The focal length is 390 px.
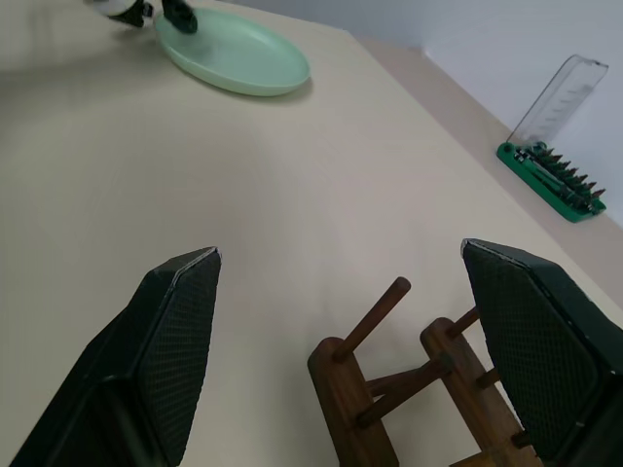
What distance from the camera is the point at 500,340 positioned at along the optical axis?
0.278 feet

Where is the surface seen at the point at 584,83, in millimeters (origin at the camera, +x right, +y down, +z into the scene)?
(419, -226, 574)

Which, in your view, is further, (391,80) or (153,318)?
(391,80)

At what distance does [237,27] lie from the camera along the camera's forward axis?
1.750 ft

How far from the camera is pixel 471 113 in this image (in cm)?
67.5

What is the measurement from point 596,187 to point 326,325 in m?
0.558

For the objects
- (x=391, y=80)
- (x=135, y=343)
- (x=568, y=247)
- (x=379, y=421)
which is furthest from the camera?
(x=391, y=80)

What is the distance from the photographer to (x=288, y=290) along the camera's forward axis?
268 mm

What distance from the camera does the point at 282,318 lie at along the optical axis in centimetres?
25.3

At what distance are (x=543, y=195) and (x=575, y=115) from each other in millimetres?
160

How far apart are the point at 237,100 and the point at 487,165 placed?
1.209 feet

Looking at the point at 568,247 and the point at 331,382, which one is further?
the point at 568,247

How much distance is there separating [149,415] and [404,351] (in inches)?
9.15

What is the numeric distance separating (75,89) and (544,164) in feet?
1.953

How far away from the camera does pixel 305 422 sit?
21.4 centimetres

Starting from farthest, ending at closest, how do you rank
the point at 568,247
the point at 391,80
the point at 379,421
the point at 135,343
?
the point at 391,80 > the point at 568,247 > the point at 379,421 > the point at 135,343

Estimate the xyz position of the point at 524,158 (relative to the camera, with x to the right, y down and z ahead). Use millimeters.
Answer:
(320, -110, 561)

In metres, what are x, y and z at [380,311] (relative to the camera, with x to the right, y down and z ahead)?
(0.036, 0.039, 0.189)

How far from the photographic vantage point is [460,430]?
241 millimetres

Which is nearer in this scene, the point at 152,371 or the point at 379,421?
the point at 152,371

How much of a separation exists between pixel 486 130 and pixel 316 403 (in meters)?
0.578

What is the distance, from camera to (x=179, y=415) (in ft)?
0.236

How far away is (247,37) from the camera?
1.753 ft
